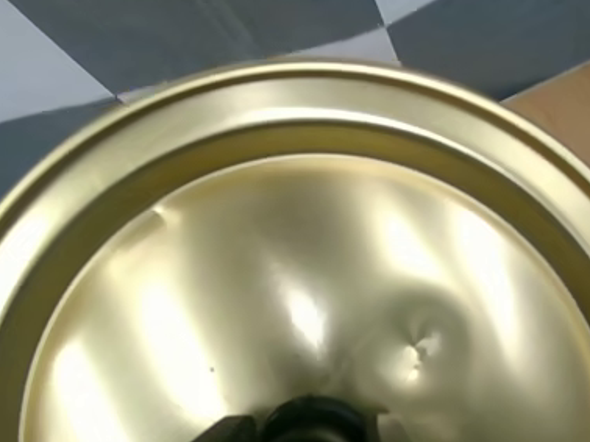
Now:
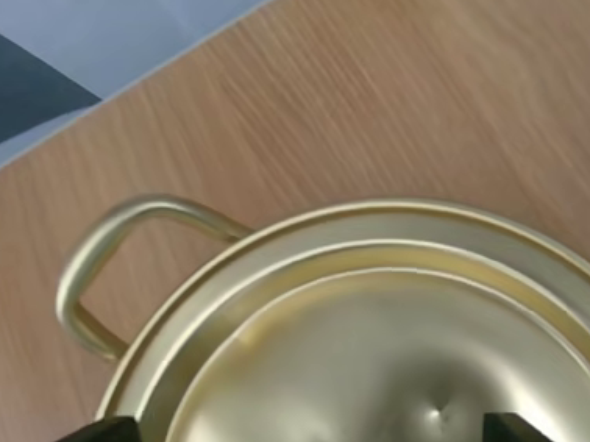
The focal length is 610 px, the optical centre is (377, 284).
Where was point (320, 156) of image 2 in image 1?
hidden
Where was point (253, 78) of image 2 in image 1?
hidden
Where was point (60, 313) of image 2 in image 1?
hidden
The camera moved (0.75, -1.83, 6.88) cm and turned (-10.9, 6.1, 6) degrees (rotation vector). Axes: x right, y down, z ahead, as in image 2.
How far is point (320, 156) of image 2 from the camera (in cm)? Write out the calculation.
In image 1: hidden, so can't triangulate
Depth by eye ≈ 25.8 cm
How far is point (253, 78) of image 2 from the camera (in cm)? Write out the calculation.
In image 1: hidden, so can't triangulate
Depth by eye ≈ 27.4 cm
